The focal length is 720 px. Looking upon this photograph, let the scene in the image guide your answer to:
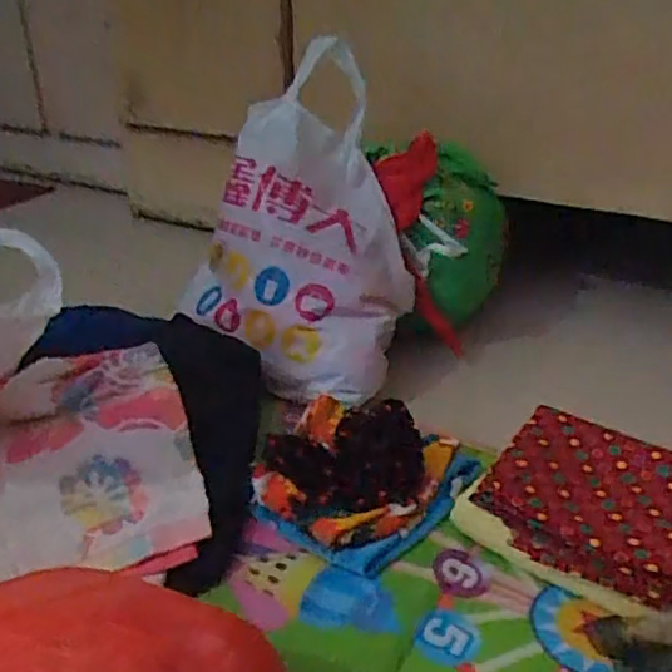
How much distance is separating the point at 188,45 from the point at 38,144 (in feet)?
1.96

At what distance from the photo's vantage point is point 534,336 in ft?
4.04

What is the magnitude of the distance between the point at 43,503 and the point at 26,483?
0.079 ft

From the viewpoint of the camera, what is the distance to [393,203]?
0.94 metres

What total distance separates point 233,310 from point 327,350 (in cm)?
13.1

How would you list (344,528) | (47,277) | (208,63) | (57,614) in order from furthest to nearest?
1. (208,63)
2. (344,528)
3. (47,277)
4. (57,614)

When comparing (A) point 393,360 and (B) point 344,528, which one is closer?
(B) point 344,528

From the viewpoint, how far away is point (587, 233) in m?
1.11

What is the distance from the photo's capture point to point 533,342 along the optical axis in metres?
1.24

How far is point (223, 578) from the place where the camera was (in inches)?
25.65

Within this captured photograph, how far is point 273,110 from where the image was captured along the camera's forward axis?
0.86m

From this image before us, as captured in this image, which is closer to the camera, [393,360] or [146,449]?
[146,449]

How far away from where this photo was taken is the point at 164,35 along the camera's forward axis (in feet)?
3.78

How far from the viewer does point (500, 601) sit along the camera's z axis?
2.131 ft

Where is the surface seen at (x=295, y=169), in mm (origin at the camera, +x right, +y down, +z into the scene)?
(-53, -215, 932)

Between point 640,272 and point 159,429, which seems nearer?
point 159,429

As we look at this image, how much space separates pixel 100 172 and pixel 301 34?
61.5 centimetres

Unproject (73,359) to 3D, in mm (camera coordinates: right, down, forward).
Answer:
(-260, 23, 712)

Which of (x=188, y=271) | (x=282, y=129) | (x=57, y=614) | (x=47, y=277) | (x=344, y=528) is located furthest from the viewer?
(x=188, y=271)

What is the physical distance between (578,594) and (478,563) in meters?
0.09

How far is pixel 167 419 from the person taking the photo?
70.7 centimetres

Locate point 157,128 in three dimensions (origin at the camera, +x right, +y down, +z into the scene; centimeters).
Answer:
(-32.7, -38.0, 131.5)

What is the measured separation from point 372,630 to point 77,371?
371mm
